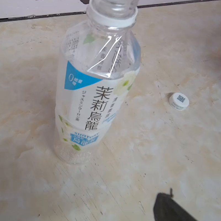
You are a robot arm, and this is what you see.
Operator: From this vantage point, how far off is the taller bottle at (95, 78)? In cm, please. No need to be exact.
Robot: 13 cm
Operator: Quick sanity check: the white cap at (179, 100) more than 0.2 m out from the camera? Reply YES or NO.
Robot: YES
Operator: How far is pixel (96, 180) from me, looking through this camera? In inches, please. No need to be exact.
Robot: 10 in
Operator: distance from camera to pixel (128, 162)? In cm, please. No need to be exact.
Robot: 29 cm
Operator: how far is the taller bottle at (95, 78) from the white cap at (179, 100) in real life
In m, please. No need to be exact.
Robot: 0.27 m
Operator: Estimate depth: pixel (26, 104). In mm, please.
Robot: 285 mm
